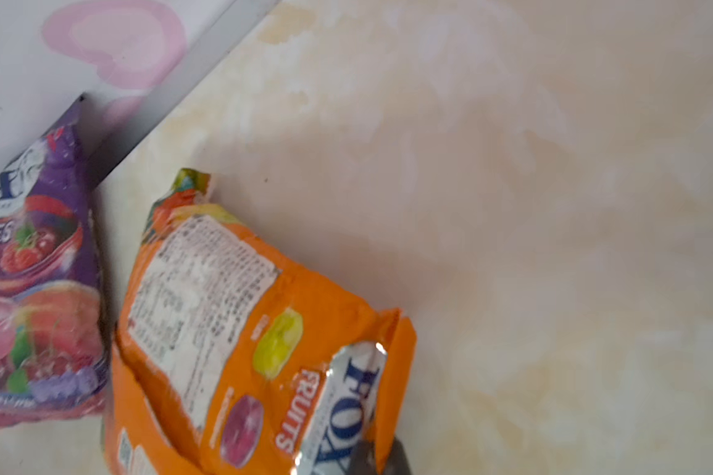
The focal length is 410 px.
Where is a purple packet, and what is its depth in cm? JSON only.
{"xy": [22, 279], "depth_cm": 20.9}
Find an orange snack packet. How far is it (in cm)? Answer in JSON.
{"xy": [269, 364], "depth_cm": 11.3}
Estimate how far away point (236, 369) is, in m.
0.118
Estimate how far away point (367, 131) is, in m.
0.152
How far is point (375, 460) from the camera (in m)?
0.085
